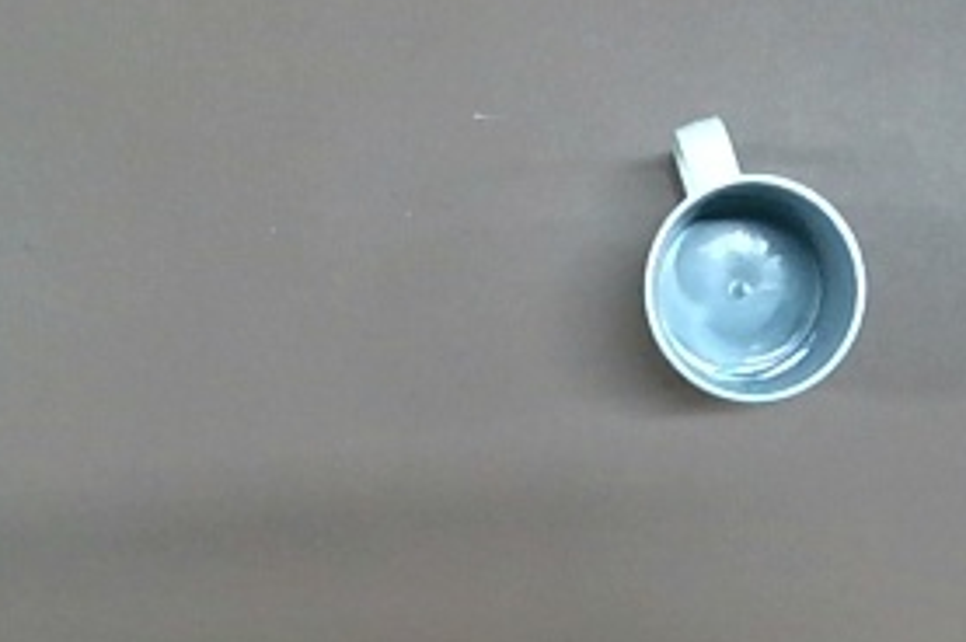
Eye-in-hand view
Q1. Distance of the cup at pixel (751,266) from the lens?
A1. 58.7 centimeters

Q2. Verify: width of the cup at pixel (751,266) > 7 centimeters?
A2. yes

